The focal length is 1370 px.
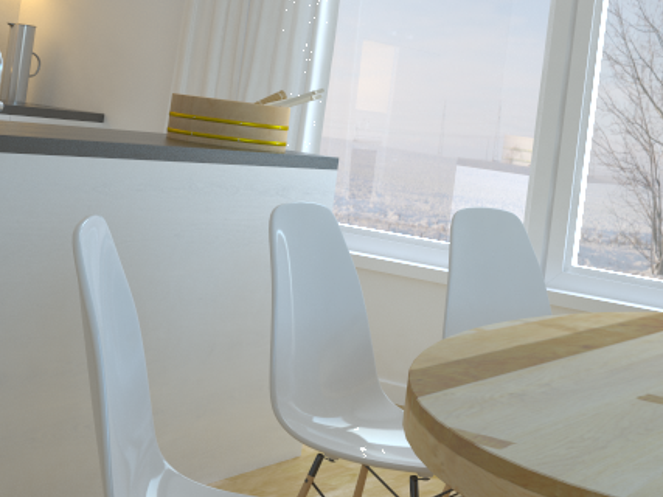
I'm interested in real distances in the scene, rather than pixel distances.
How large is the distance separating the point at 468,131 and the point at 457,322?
82.0 inches

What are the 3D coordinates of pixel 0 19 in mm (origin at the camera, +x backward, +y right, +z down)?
(-6307, -1538, -1059)

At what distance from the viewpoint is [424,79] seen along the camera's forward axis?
5.48 meters

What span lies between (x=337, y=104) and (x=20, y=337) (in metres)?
2.67

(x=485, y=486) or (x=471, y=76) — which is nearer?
(x=485, y=486)

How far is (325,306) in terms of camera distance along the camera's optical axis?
2941 mm

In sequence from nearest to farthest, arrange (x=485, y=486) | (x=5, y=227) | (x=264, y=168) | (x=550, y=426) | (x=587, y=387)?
1. (x=485, y=486)
2. (x=550, y=426)
3. (x=587, y=387)
4. (x=5, y=227)
5. (x=264, y=168)

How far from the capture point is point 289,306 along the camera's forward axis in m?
2.81

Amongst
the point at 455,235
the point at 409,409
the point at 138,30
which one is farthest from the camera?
the point at 138,30

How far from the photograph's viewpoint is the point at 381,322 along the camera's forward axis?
216 inches

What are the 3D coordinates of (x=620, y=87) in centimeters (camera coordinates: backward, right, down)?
(-508, 108, -60)

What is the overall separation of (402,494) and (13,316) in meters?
1.48

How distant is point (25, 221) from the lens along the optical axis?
3177 millimetres

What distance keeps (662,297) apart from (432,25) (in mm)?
1392

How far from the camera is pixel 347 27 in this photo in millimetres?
5645

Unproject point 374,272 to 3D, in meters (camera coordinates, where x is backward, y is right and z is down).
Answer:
(-5.50, 0.17, 0.09)

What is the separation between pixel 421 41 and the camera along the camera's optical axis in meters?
5.48

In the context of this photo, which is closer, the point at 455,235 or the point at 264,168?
the point at 455,235

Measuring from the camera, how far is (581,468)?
5.36ft

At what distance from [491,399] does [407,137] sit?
3616mm

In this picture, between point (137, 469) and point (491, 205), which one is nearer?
point (137, 469)

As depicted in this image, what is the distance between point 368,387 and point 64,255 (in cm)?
83

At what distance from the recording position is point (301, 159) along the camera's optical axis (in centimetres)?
420
